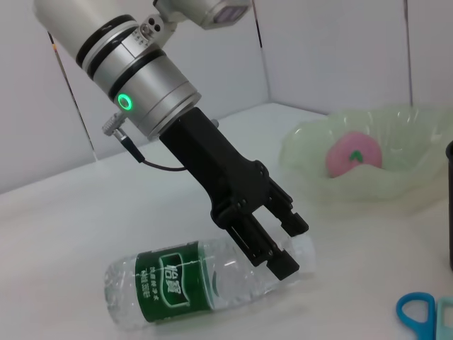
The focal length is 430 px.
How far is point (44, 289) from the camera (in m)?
0.458
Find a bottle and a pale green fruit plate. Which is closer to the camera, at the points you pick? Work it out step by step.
Bottle: pixel (203, 275), depth: about 33.9 cm
Pale green fruit plate: pixel (413, 136), depth: about 55.5 cm
Compare the depths: 33.9 < 55.5
Closer to the camera: bottle
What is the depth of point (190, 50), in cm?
83.4
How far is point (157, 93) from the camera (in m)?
0.303
